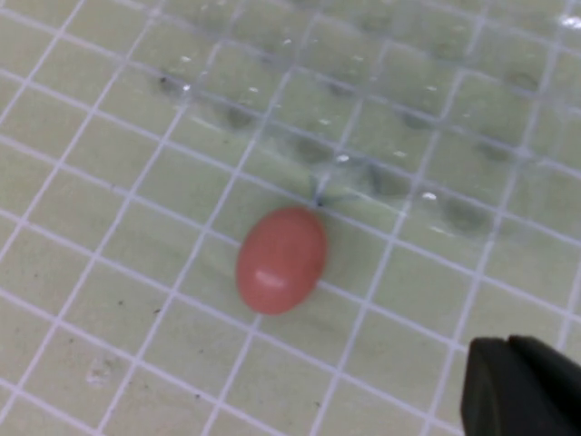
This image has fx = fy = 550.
Depth order question: does pixel (59,25) come after the egg at pixel (280,260) going away from the camera?
Yes.

What's the z-distance of pixel (452,36) from the camera? Measure in meters. Leave out the unit.
0.349

camera to pixel (313,145) distance pls
Measure in meters. Leave out the unit.
0.323

Along the viewing direction, how far away is pixel (554,115)? Measure in meters. Leave out the unit.
0.330

